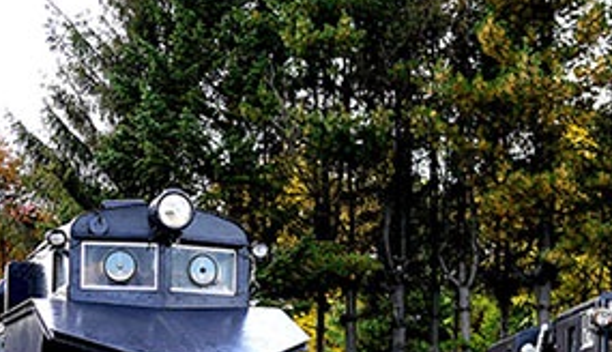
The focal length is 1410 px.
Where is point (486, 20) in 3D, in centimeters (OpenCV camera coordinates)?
(402, -348, 3129)

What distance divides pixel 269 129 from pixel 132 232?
2036 cm

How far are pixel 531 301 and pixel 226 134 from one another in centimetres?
1287

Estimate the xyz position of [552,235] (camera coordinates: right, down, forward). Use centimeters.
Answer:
(573, 137, 3232)

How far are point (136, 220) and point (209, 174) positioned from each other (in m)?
19.1

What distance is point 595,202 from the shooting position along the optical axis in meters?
32.3

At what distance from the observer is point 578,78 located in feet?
104

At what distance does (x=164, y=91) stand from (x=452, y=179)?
7.42m

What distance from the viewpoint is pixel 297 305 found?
113 feet

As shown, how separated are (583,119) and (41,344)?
791 inches

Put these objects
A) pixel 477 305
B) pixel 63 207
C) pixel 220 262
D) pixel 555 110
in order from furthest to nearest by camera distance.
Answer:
pixel 477 305 → pixel 63 207 → pixel 555 110 → pixel 220 262

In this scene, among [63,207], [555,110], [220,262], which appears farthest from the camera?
[63,207]

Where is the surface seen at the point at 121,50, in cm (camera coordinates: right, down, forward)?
(-481, -328, 3739)

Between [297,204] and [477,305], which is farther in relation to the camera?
[477,305]

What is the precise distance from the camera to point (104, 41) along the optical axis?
39464 mm

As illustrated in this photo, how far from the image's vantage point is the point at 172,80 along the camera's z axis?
34.9 meters

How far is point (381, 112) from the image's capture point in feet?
105

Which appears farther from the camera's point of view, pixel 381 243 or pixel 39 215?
pixel 39 215

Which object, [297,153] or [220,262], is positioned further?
[297,153]

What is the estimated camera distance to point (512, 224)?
32241mm

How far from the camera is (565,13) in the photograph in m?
32.5

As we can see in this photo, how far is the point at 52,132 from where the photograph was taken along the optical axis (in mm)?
39398

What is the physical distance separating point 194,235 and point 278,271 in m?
16.9
